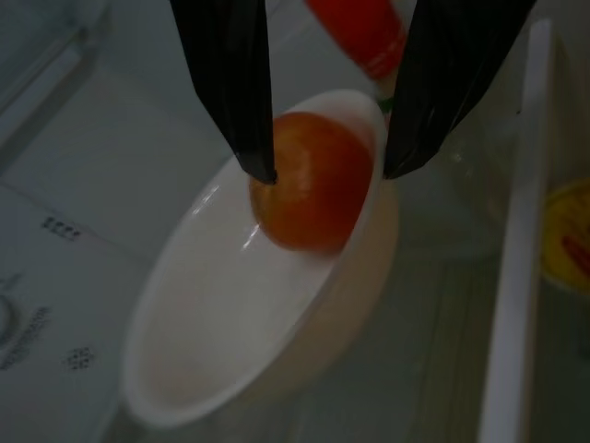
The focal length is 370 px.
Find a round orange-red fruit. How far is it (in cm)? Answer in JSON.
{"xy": [308, 180], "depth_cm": 13.0}
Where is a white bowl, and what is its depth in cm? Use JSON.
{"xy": [248, 305], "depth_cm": 20.1}
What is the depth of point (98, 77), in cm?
32.9
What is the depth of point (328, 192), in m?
0.129
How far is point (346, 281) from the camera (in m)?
0.103
